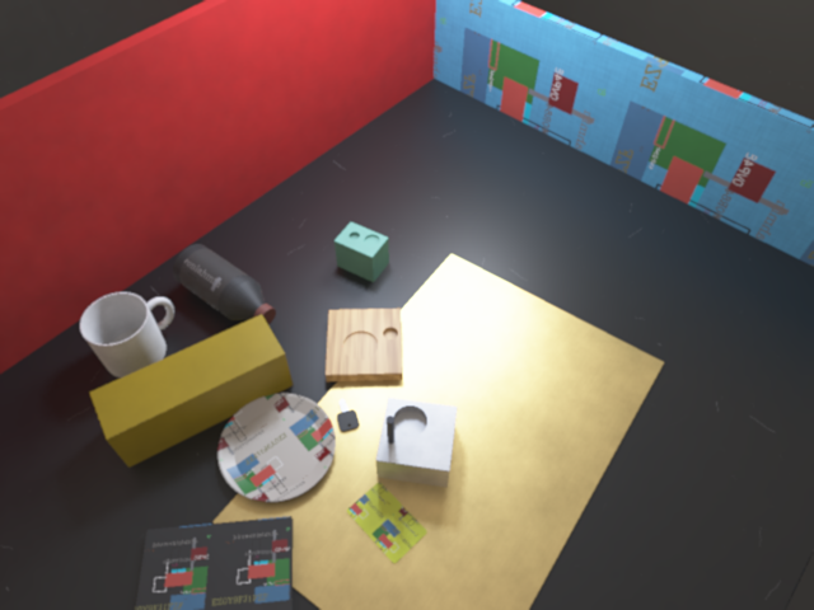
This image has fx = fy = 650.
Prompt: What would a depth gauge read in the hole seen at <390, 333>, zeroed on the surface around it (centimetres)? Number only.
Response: 0.7

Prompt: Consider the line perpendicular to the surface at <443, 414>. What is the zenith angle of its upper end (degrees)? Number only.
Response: 0

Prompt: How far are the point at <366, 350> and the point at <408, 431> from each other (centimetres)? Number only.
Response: 14.8

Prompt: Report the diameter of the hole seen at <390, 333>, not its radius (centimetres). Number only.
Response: 2.2

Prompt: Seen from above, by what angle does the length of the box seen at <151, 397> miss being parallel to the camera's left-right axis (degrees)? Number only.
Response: 32

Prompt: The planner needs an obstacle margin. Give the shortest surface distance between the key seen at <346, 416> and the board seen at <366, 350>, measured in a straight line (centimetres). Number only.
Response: 2.9

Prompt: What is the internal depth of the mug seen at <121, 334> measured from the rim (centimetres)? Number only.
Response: 8.0

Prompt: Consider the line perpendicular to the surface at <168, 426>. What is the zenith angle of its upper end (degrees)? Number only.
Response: 90

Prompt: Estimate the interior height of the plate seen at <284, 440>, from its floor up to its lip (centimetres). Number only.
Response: 0.9

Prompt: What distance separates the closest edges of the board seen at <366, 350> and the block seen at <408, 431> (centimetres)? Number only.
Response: 5.4

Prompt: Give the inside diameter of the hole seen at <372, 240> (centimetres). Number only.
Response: 2.3

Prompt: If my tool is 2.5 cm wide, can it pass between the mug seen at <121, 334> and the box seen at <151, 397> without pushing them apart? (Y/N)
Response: Y.

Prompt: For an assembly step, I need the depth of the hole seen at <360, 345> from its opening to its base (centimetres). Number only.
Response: 0.3

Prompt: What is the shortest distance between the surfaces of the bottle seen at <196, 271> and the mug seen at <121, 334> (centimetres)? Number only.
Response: 4.0

